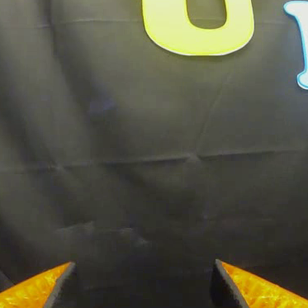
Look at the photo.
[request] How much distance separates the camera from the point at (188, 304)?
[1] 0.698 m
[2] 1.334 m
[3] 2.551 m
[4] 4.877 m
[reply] [1] 0.698 m
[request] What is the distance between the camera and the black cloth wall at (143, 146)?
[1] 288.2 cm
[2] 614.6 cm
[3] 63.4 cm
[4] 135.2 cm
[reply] [3] 63.4 cm
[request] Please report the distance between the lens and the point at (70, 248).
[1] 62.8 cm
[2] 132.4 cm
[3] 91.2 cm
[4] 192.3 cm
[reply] [1] 62.8 cm
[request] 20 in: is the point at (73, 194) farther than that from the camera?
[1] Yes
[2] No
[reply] [1] Yes
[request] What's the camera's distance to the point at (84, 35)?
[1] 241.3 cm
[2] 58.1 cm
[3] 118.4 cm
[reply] [2] 58.1 cm
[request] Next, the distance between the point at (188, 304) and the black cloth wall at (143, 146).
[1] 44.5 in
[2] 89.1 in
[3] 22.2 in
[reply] [3] 22.2 in
